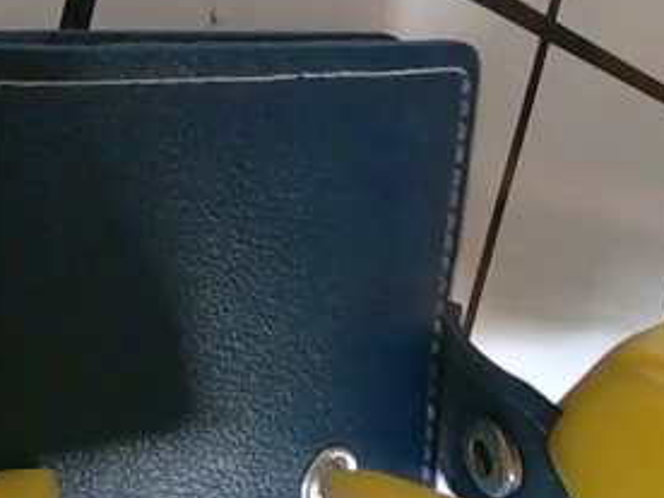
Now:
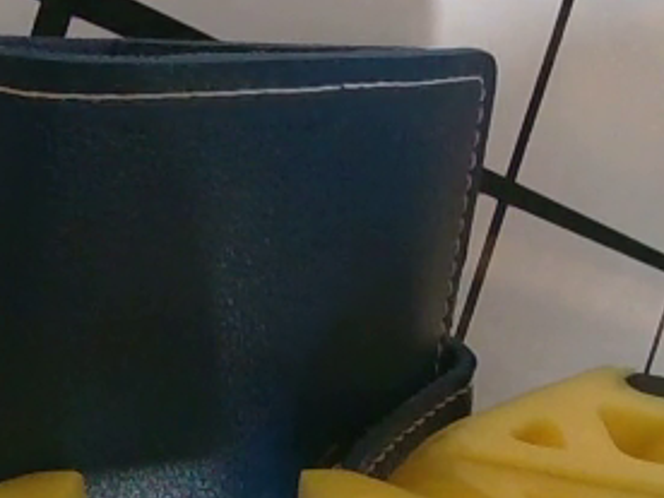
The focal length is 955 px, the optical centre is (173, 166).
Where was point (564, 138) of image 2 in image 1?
[595, 10]
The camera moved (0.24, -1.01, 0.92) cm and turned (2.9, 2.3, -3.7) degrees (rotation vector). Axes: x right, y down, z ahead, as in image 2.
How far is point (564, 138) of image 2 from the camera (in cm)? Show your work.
Match in image 1: (595, 10)
Lens distortion: small
With the camera's turn undone = (595, 10) rotated by (-2.9, -2.3, 3.7) degrees = (555, 87)
Parallax in y = 87 - 138 = -51 px
Pixels from centre = 87 - 166 = -79 px
Depth = (focal length × move down - pixels from centre × move ahead) / parallax = (955 × (-1.01) - (-79) × 0.92) / (-51) = (-964.55 - (-72.68)) / (-51) = -891.87 / (-51) = 17.5 cm
